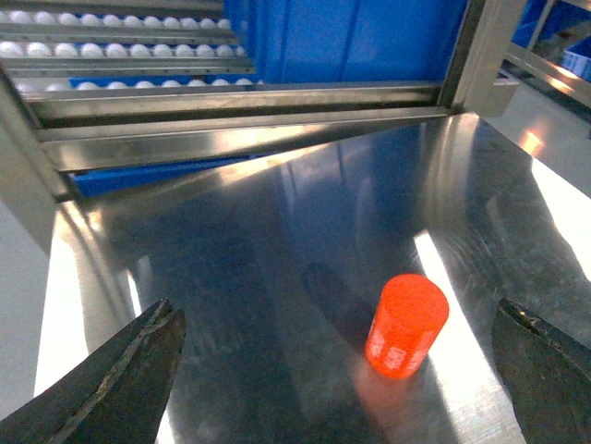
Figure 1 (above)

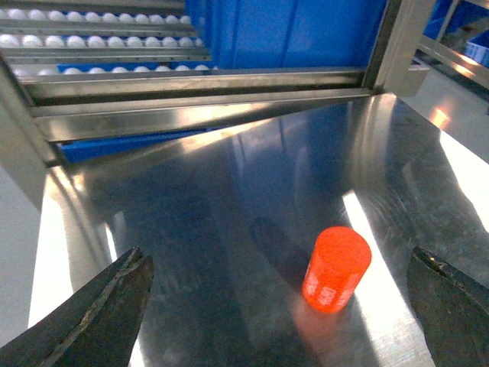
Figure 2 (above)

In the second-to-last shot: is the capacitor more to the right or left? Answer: Right.
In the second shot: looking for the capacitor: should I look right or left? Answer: Right.
